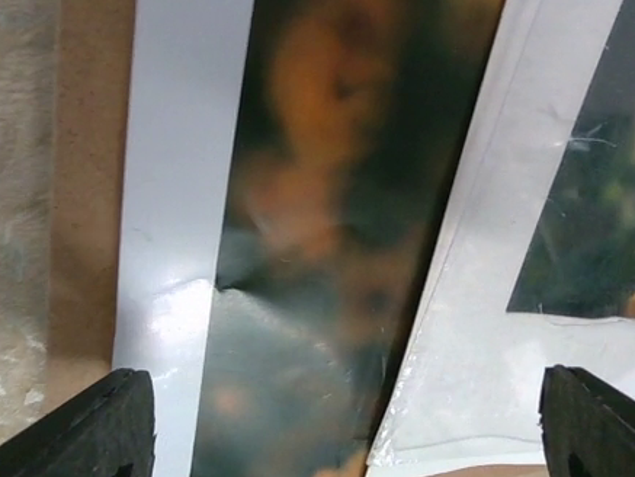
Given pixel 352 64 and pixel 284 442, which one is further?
pixel 284 442

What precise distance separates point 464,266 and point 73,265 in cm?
7.8

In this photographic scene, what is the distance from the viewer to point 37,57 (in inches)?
3.36

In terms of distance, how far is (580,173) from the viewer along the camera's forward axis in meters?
0.123

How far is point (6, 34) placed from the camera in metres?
0.083

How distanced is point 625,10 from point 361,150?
0.061 meters

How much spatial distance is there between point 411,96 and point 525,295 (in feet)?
0.198

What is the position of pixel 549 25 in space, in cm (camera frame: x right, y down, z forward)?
(4.4, -4.0, 10.3)

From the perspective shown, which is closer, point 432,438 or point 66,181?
point 66,181

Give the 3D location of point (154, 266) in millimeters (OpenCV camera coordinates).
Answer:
(-29, 5, 102)

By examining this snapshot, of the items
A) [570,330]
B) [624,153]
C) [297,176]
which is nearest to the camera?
[297,176]

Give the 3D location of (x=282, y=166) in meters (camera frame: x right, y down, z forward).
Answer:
(-0.006, -0.013, 0.101)

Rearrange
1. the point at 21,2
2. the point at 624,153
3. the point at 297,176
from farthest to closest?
the point at 624,153 → the point at 297,176 → the point at 21,2

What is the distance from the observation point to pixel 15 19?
0.270 ft

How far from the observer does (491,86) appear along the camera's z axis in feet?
0.346

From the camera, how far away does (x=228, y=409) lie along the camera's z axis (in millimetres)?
123

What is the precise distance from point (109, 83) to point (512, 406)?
126 mm

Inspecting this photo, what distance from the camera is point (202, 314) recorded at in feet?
0.361

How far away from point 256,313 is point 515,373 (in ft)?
0.240

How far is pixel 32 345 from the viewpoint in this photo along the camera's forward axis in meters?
0.106

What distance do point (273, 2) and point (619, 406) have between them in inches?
3.04

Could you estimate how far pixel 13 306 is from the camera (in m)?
0.102

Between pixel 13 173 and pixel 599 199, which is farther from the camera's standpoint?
pixel 599 199
